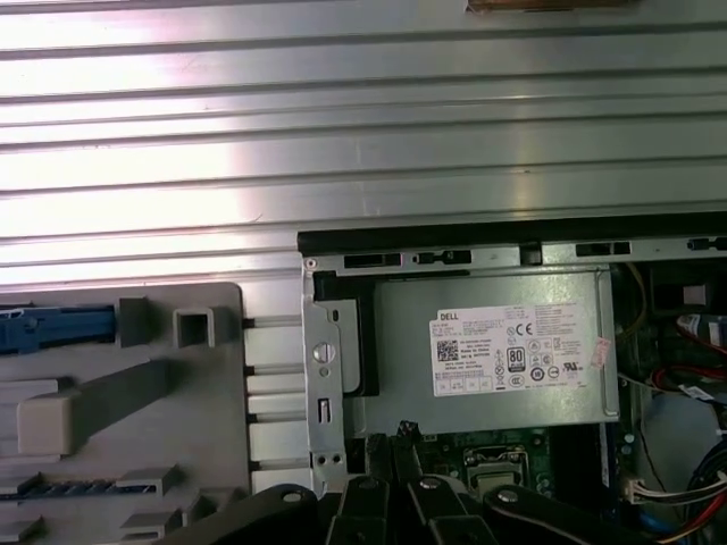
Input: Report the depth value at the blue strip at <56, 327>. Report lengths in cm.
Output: Around 26.7 cm.
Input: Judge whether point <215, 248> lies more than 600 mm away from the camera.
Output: Nope.
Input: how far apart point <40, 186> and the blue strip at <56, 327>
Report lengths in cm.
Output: Around 17.7 cm.
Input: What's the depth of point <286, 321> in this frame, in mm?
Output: Around 377 mm.
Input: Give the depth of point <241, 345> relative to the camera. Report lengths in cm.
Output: Around 37.2 cm.
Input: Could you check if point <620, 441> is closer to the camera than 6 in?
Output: Nope.
